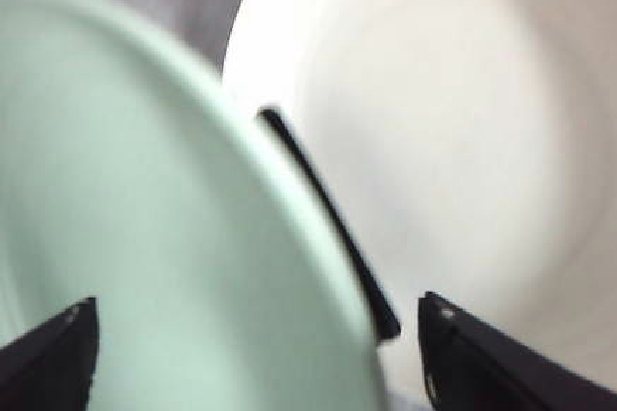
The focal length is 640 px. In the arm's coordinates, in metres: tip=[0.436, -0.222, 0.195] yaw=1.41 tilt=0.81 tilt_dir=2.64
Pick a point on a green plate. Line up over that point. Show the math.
Green plate: at (151, 314)
Going straight down, the gripper lands at: (184, 377)
Offset right in the picture ~ -0.010 m
Offset up in the picture ~ 0.018 m
Picture right, in the arm's axes = (cos(yaw), sin(yaw)) = (cos(1.41), sin(1.41)) = (0.160, 0.987)
Picture up, in the arm's axes = (-sin(yaw), cos(yaw)) = (-0.987, 0.160)
Move = offset right * picture right + offset up * picture up = -0.010 * (0.160, 0.987) + 0.018 * (-0.987, 0.160) = (-0.019, -0.007) m
Target = tip + move = (0.436, -0.222) + (-0.019, -0.007) = (0.417, -0.229) m
Distance to move = sqrt((-0.019)**2 + (-0.007)**2) = 0.02025 m
Lined up already (within 0.02 m)? 0.02025 >= 0.02, so no
